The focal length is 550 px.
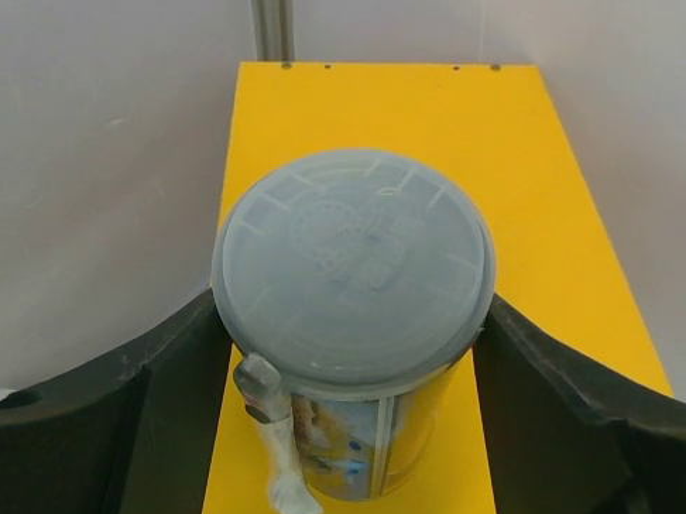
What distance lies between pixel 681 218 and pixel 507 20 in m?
0.21

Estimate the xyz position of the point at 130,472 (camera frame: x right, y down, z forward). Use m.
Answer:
(-0.031, 0.032, 0.083)

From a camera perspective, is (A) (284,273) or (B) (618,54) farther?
(B) (618,54)

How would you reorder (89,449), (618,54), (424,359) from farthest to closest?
(618,54) → (424,359) → (89,449)

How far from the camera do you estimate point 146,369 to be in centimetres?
9.1

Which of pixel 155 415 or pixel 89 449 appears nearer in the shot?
pixel 89 449

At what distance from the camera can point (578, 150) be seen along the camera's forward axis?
0.45m

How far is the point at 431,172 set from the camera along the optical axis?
139 millimetres

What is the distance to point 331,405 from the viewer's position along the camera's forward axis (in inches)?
4.70

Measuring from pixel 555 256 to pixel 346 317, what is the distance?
23.6 centimetres

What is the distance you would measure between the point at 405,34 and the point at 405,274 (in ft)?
1.36

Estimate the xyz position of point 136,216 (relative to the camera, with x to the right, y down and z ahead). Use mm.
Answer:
(-215, -42, 576)

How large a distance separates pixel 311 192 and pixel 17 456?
9.0cm

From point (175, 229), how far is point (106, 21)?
0.864ft

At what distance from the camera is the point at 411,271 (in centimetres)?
12.3

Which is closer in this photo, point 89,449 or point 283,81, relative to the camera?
point 89,449

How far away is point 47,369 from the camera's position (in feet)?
1.94

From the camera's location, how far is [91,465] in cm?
7.1

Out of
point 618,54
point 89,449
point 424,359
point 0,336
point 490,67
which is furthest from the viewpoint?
point 0,336

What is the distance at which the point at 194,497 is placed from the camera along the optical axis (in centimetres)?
11.5

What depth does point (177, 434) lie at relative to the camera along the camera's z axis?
0.10 m

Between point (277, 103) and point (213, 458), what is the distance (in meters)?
0.24

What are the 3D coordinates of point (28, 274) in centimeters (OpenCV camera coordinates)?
(-28.3, 1.6, 50.2)
